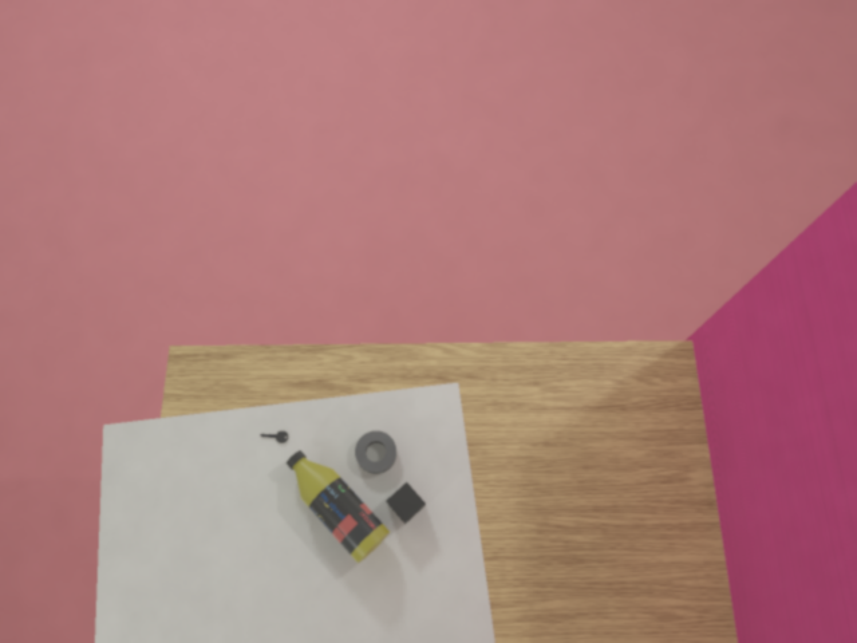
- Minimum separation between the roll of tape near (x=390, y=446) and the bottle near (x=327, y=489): 3.4 centimetres
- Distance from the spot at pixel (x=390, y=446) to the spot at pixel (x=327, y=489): 12.0 centimetres
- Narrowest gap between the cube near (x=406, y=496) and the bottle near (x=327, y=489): 2.3 centimetres
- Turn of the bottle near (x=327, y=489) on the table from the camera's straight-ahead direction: 44°
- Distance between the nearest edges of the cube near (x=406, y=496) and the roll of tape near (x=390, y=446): 3.7 centimetres
